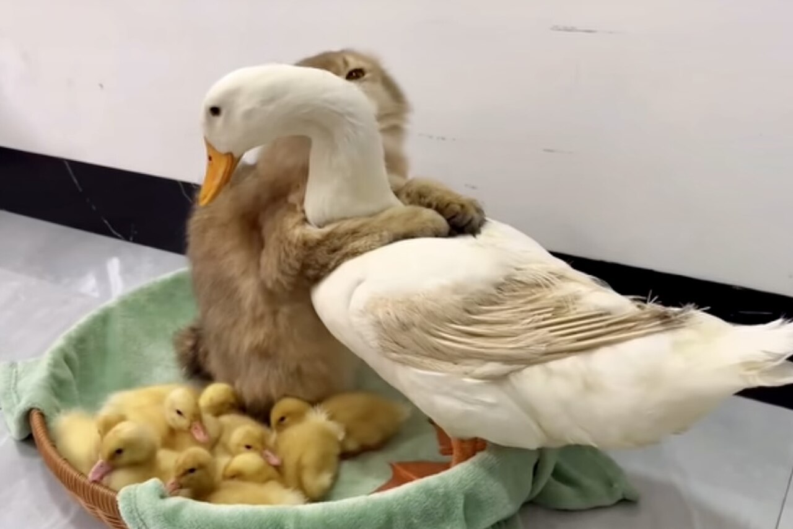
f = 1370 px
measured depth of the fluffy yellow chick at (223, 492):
1032 millimetres
